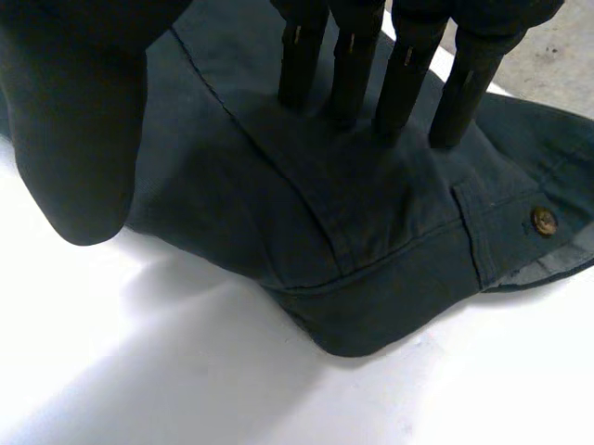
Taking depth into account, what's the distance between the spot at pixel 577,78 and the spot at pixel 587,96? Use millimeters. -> Roughly 30 millimeters in a straight line.
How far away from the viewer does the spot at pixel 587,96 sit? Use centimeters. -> That's 52.6 centimeters.
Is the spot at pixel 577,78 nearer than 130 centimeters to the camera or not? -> Yep
